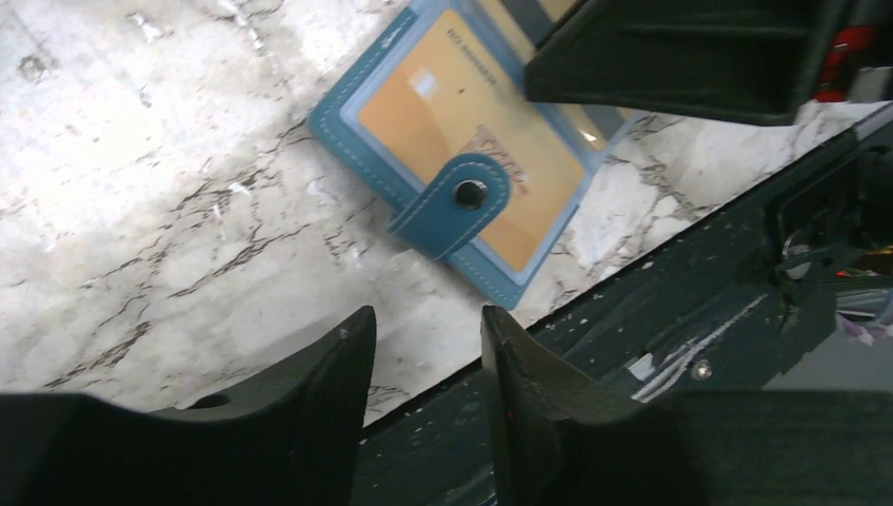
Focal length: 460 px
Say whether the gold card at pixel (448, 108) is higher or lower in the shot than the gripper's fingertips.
higher

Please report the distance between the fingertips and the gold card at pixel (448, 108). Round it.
7 centimetres

